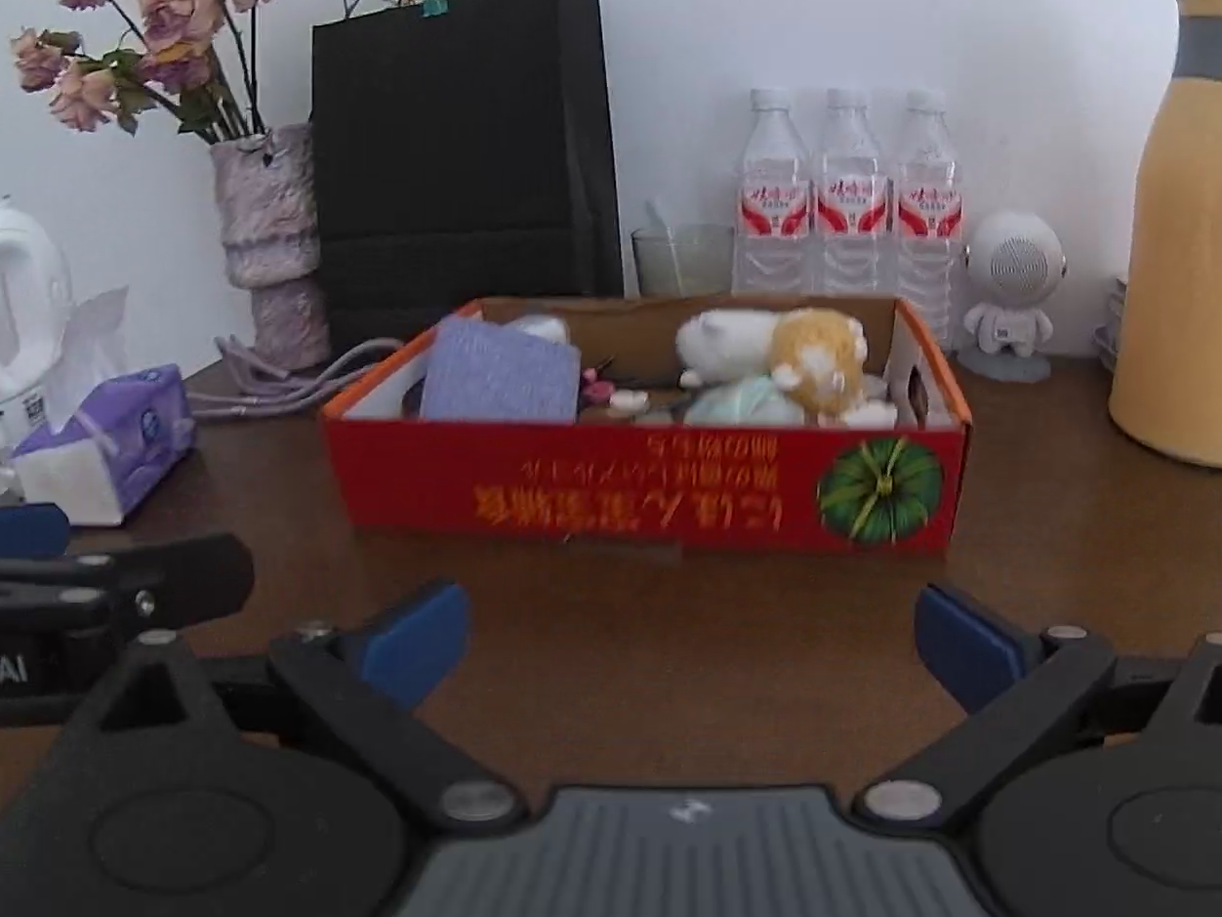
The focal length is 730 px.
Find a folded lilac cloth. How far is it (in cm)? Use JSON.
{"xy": [502, 377], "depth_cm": 44.5}
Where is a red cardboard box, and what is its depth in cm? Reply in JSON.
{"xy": [653, 494], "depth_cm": 34.3}
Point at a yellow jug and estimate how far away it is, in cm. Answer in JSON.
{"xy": [1214, 240], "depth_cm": 35.6}
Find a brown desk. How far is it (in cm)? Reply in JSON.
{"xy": [1131, 572], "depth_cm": 31.2}
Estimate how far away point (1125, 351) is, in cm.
45.1
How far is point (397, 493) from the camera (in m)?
0.365
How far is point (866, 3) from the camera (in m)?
0.529
